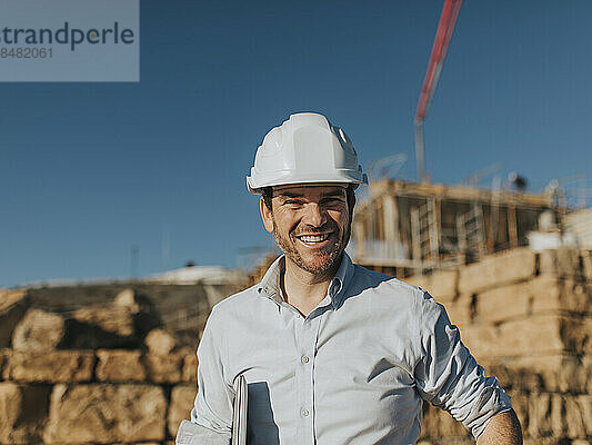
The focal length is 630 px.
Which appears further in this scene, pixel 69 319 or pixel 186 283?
pixel 186 283

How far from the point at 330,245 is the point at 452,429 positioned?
4139 millimetres

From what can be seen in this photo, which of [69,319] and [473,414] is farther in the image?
[69,319]

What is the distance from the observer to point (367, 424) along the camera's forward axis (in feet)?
5.88

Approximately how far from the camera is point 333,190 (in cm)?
200

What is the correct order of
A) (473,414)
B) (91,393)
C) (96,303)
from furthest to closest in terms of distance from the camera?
(96,303) → (91,393) → (473,414)

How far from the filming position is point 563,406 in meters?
6.23

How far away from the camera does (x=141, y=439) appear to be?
511 cm

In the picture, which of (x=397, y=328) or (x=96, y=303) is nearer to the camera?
(x=397, y=328)

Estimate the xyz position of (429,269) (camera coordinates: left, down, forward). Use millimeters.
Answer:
(-3883, 1375, 18162)

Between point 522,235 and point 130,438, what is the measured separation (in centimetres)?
2092

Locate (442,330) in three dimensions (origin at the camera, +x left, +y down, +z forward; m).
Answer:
(-0.44, 0.32, 1.86)

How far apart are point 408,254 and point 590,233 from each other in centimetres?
863

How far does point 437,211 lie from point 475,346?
13674 millimetres

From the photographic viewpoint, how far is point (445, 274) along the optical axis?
8.84 m

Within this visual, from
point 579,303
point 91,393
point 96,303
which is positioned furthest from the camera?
point 96,303

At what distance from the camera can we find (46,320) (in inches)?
296

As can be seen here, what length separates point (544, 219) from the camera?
20.1 meters

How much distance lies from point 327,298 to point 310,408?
0.33 meters

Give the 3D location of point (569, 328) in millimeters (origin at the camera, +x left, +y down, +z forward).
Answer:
(-3051, 1184, 6939)

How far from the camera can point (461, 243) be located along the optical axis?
1897 centimetres

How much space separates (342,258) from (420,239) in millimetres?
19101

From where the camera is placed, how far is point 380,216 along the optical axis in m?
21.3
